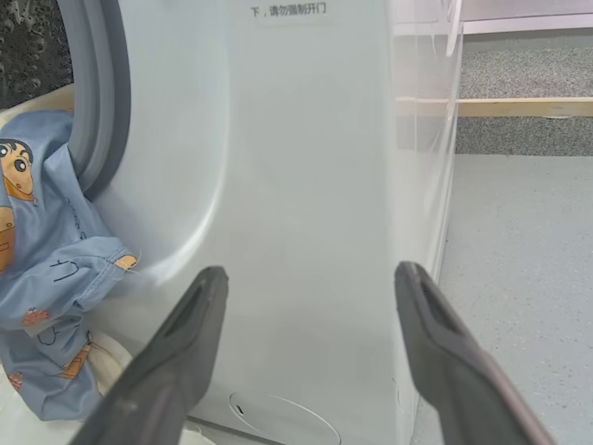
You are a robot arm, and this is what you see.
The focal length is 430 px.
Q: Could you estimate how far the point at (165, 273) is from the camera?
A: Roughly 0.303 metres
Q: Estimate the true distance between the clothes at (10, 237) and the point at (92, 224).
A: Roughly 0.048 metres
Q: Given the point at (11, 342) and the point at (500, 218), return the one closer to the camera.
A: The point at (11, 342)
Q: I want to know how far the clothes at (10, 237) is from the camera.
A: Roughly 0.269 metres
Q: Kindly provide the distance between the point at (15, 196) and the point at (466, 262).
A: Roughly 0.582 metres
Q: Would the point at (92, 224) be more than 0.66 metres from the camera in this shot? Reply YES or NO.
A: NO
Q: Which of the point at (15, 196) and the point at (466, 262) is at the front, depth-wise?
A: The point at (15, 196)
